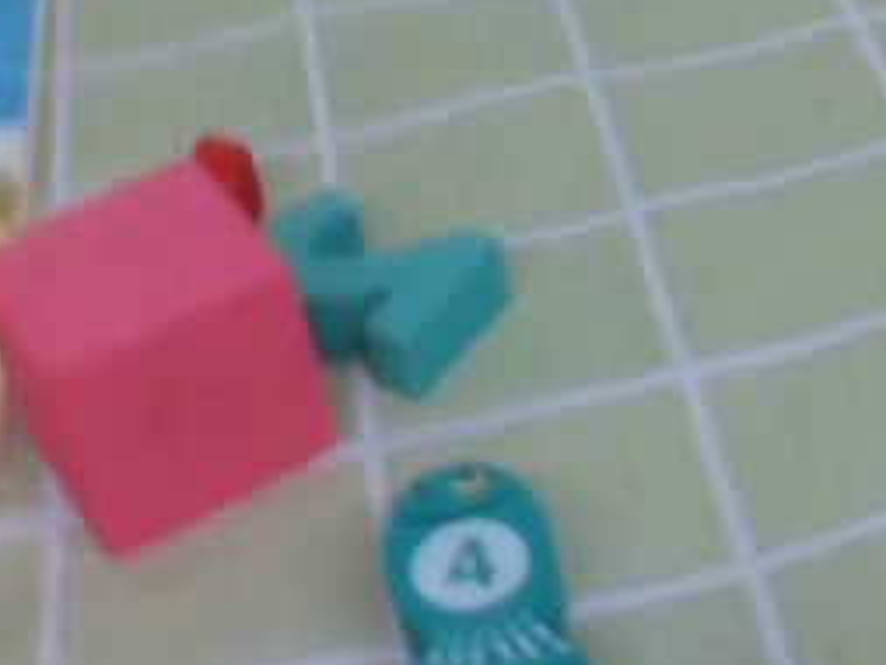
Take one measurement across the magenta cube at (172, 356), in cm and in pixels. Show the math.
Real size ≈ 4.9 cm
Endpoints: (91, 196), (244, 495)
Apparent size = sqrt((244 - 91)^2 + (495 - 196)^2) = 336 px
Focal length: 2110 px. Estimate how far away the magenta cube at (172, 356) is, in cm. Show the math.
Distance from the camera = focal length * real size / apparent size = 2110 * 4.9 / 336 = 30.8 cm
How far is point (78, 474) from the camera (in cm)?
29.6
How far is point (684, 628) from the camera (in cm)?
28.2
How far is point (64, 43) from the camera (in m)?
0.420
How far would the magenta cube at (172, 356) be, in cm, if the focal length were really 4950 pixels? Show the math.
Distance from the camera = focal length * real size / apparent size = 4950 * 4.9 / 336 = 72.2 cm
